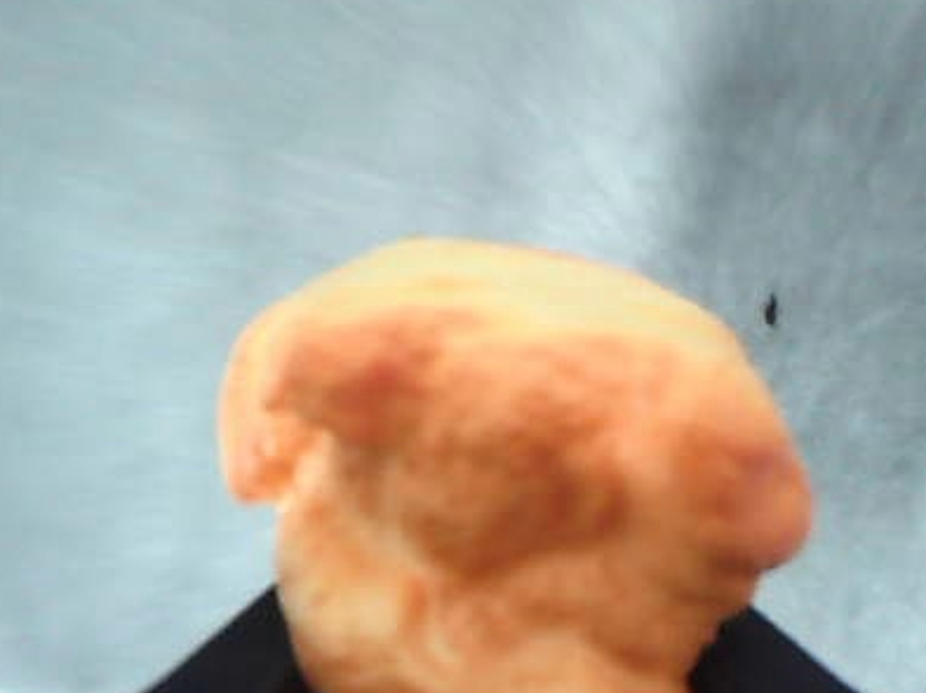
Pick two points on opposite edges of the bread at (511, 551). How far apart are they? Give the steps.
Actual span: about 4.2 cm
Endpoints: (293, 635), (791, 445)
Span in pixels = sqrt((791 - 293)^2 + (635 - 445)^2) = 533 px
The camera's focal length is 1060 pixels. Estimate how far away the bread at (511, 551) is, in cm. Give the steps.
Depth = focal length * actual span / span in pixels = 1060 * 4.2 / 533 = 8.4 cm
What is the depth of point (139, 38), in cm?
21.4
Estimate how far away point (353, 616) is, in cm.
7.9
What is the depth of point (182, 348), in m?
0.224
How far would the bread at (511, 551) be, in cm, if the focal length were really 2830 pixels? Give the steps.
Depth = focal length * actual span / span in pixels = 2830 * 4.2 / 533 = 22.3 cm
